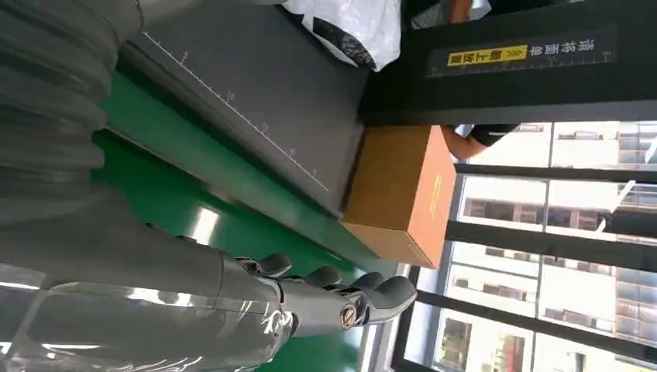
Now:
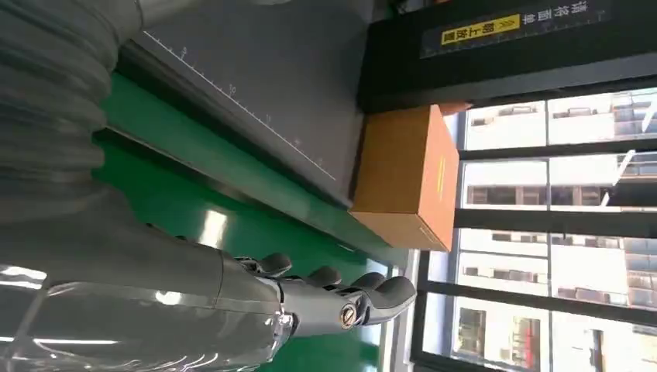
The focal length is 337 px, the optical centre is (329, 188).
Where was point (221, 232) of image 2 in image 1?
[211, 236]
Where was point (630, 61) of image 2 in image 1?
[629, 105]
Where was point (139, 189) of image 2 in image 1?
[130, 188]
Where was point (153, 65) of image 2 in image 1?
[153, 70]
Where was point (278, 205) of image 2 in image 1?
[268, 212]
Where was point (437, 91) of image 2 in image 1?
[438, 112]
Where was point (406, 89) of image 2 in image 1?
[408, 107]
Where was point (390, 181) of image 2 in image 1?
[383, 196]
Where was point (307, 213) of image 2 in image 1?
[297, 221]
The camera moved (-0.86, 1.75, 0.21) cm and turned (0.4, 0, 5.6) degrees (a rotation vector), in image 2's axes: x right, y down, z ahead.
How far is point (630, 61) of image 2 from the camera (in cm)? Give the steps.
Same point in image 1: (629, 105)
Lens distortion: small
Corrected for the turn = (629, 105) rotated by (-0.4, 0, -5.6) degrees = (619, 79)
Shift in y = 79 − 61 = 18 px
Pixels from centre = 79 − 188 = -109 px
Depth = (focal length × move down − pixels from centre × move ahead) ÷ shift = (337 × 1.75 − (-109) × 0.21) ÷ 18 = (589.75 − (-22.89)) ÷ 18 = 612.64 ÷ 18 = 34.0 cm
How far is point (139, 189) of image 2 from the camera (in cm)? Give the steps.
Same point in image 1: (130, 188)
Lens distortion: small
Corrected for the turn = (130, 188) rotated by (-0.4, 0, -5.6) degrees = (131, 210)
Shift in y = 210 − 189 = 21 px
Pixels from centre = 210 − 188 = 22 px
Depth = (focal length × move down − pixels from centre × move ahead) ÷ shift = (337 × 1.75 − 22 × 0.21) ÷ 21 = (589.75 − 4.62) ÷ 21 = 585.13 ÷ 21 = 27.9 cm
